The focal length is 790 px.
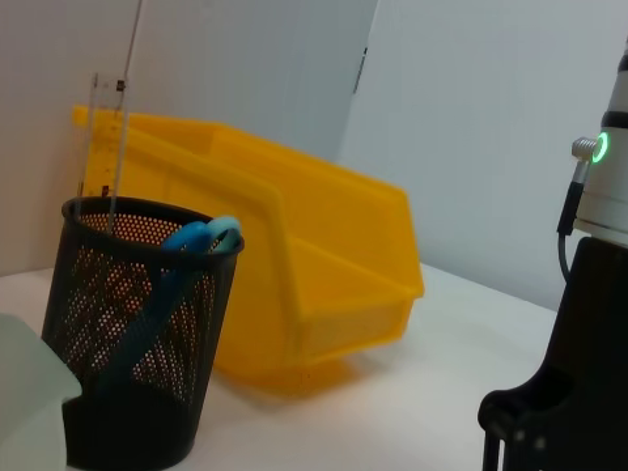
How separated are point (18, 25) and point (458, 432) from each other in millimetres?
363

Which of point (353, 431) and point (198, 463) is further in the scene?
point (353, 431)

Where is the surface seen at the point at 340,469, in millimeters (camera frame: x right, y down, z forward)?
(14, 118, 407)

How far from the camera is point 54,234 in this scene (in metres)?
0.57

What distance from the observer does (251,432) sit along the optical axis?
42.0 cm

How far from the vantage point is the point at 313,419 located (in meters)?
0.45

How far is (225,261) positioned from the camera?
0.34m

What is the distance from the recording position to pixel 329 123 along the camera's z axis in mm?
902

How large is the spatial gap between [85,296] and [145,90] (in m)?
0.30

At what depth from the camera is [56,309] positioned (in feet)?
1.14

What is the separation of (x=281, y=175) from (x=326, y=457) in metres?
0.24

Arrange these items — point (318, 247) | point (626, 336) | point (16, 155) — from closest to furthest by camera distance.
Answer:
point (626, 336) < point (16, 155) < point (318, 247)

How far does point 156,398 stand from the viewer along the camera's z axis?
0.35 metres

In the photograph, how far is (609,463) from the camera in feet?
1.05

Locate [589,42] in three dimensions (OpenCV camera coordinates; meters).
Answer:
(0.282, -0.199, 0.822)

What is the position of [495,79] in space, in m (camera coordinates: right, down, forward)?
(0.196, -0.170, 0.865)

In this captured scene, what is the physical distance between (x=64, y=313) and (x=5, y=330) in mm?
24

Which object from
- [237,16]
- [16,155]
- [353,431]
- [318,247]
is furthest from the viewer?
[237,16]

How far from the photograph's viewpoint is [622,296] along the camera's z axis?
0.997ft

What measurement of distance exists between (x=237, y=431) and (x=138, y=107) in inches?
11.29

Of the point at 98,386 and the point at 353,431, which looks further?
the point at 353,431

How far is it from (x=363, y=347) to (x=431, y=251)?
0.43 metres

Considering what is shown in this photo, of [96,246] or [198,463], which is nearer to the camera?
[96,246]
